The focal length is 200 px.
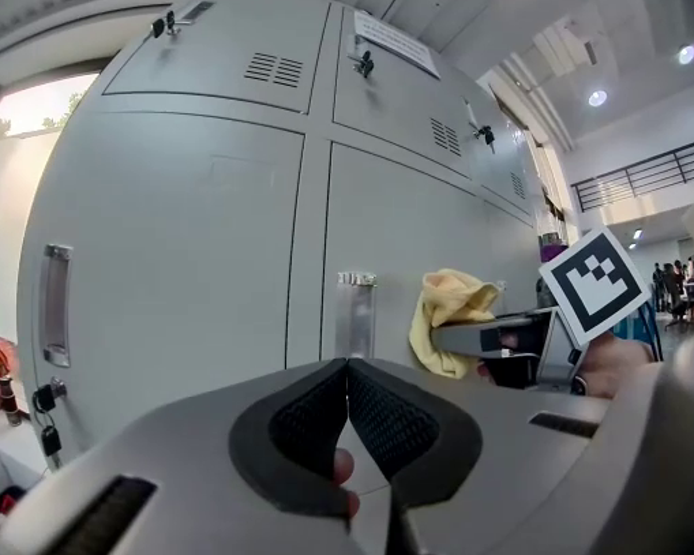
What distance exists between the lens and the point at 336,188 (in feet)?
0.654

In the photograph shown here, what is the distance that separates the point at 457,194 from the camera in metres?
0.285

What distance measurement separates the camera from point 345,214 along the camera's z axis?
0.202 m

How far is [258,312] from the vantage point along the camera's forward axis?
6.42 inches

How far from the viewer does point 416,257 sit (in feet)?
0.777

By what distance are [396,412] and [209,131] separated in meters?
0.257

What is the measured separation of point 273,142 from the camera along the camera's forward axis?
17.4 cm

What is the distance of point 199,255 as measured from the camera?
0.145m

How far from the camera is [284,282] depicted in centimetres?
17.4

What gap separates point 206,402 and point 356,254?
0.170 m

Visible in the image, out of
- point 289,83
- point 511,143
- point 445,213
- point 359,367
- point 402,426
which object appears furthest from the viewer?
point 511,143

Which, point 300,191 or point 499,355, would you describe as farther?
point 300,191

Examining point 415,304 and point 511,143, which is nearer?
point 415,304

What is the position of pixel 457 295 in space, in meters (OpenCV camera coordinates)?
(0.096, 0.017, 0.168)

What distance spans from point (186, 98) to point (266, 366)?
0.281 m

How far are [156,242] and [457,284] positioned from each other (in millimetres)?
285

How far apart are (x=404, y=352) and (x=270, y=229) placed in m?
0.188

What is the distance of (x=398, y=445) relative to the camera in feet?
0.228

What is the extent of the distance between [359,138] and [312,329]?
222 millimetres

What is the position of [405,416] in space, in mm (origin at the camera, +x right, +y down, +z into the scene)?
(22, 52, 68)

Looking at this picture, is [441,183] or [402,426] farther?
[441,183]

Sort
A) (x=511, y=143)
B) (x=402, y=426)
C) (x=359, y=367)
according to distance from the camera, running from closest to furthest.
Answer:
(x=402, y=426), (x=359, y=367), (x=511, y=143)

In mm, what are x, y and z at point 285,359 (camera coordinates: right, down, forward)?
(-53, 72, 170)
